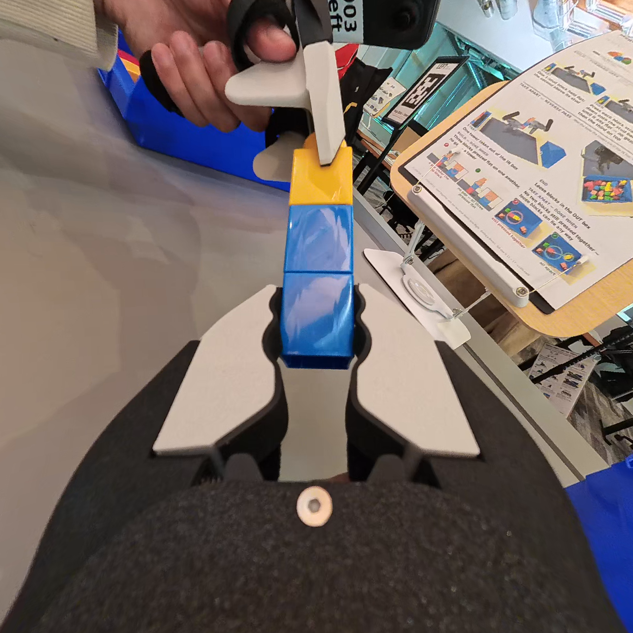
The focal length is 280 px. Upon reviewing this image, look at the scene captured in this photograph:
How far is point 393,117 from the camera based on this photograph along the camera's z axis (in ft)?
4.02

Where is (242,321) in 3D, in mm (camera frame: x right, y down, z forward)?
(-26, 1, 101)

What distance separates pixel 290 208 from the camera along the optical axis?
0.452 ft

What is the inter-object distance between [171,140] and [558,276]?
483 millimetres

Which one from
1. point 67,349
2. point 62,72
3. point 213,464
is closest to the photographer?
point 213,464

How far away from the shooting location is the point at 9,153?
0.21 metres

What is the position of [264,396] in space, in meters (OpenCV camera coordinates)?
(-0.014, 0.021, 0.074)

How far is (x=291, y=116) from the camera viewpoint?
19.7 centimetres

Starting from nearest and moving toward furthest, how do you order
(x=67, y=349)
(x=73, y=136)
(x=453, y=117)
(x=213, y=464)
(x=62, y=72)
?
(x=213, y=464), (x=67, y=349), (x=73, y=136), (x=62, y=72), (x=453, y=117)

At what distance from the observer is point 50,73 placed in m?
0.30

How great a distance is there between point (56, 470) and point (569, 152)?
1.884 ft

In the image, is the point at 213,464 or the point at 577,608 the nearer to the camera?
the point at 577,608

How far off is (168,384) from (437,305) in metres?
0.52

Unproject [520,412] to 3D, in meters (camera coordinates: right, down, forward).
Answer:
(0.320, 0.149, 0.447)

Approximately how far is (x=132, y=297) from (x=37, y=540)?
0.13 metres

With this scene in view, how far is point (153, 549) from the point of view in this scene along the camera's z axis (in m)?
0.04

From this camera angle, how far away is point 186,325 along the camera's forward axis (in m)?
0.20

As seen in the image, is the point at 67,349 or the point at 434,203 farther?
the point at 434,203

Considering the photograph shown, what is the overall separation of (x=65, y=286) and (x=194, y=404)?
0.17 meters

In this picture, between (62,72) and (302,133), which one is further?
(62,72)

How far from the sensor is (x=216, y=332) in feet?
0.31

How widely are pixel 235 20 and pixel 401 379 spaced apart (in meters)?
0.19

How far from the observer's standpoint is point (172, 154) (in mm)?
334
